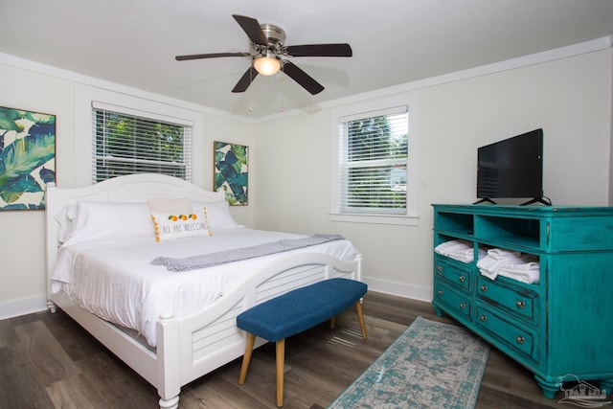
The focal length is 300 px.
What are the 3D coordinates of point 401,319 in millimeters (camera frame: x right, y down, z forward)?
(858, 1034, 2688)

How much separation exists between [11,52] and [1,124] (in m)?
0.63

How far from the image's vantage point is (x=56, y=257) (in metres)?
2.77

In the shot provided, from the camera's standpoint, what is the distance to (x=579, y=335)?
5.32 ft

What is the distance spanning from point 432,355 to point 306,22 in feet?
8.13

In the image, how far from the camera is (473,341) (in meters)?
2.25

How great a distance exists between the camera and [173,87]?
3371 mm

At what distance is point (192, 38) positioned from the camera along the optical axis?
234cm

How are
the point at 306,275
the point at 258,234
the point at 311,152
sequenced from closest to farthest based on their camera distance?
the point at 306,275 → the point at 258,234 → the point at 311,152

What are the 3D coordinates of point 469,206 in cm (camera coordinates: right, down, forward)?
(125, 1, 229)

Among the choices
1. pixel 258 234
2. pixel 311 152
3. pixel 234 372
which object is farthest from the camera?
pixel 311 152

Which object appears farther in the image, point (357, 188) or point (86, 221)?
point (357, 188)

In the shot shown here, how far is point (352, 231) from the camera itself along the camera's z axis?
3721mm

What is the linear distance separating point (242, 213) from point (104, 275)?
9.11ft

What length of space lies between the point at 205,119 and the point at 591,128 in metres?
4.09

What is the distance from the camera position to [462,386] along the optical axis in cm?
172

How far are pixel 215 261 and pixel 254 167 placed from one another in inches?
121

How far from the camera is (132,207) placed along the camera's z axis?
294 centimetres

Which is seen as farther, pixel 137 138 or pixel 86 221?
pixel 137 138

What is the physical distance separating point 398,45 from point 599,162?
1.82 m

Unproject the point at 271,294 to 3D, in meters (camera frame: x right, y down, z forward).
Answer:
(-0.24, 0.62, 2.07)

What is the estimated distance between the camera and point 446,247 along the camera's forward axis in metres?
2.56

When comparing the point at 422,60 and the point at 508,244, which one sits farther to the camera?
the point at 422,60
